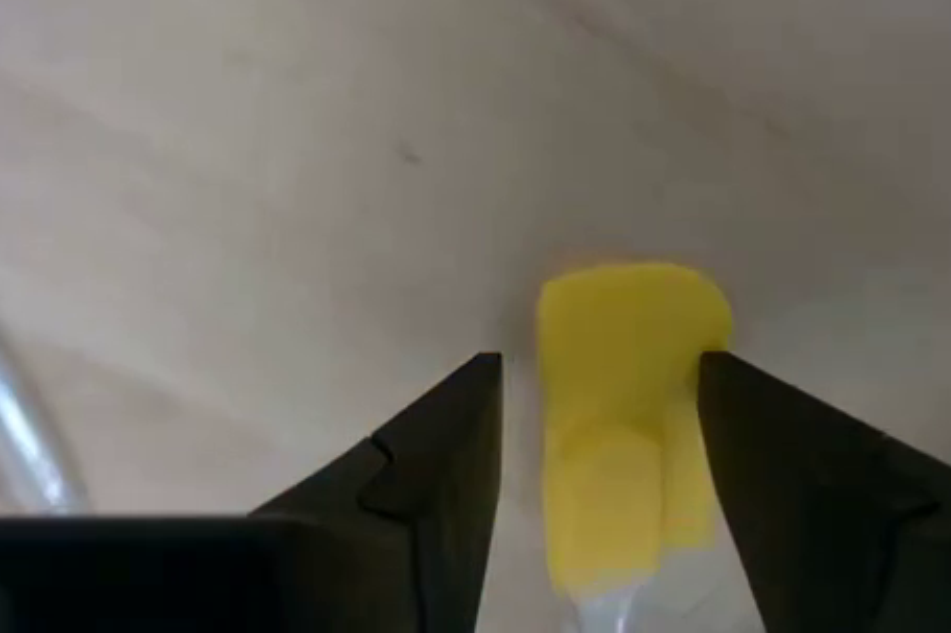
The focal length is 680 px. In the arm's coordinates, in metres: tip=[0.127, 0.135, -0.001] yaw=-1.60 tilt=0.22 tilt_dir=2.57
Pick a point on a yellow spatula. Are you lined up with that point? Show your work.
Yellow spatula: at (625, 383)
Spot straight below the gripper: (599, 371)
Error right in the image ≈ 0.005 m
Error up in the image ≈ -0.003 m
Image right, in the arm's axes = (cos(yaw), sin(yaw)) = (cos(-1.60), sin(-1.60)) = (-0.029, -1.000)
Image up, in the arm's axes = (-sin(yaw), cos(yaw)) = (1.000, -0.029)
Move = error right × image right + error up × image up = 0.005 × (-0.029, -1.000) + (-0.003) × (1.000, -0.029) = (-0.003, -0.005) m
Goal = tip + move = (0.127, 0.135) + (-0.003, -0.005) = (0.124, 0.130) m
Length of the move = √((-0.003)² + (-0.005)²) = 0.006 m
Lined up (within 0.02 m)? 0.006 < 0.02, so yes
